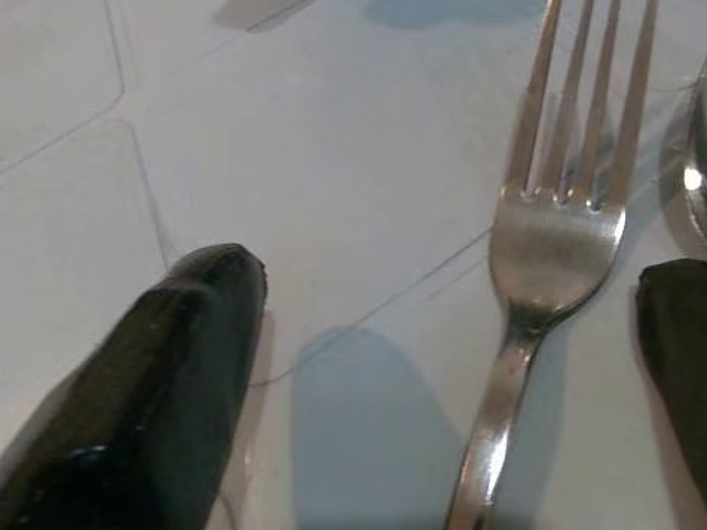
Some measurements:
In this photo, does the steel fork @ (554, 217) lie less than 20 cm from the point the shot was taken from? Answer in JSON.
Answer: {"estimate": true}
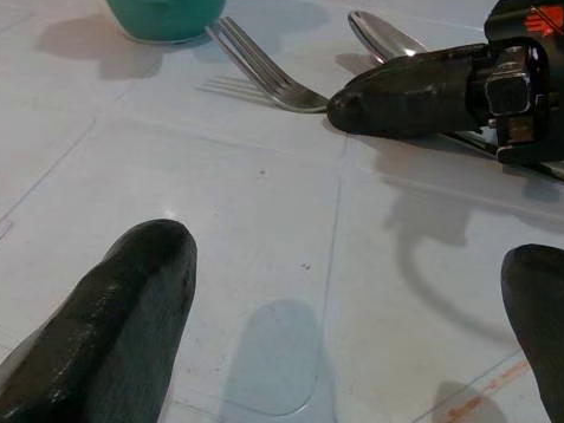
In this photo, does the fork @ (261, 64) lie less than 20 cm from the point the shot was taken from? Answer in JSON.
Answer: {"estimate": false}
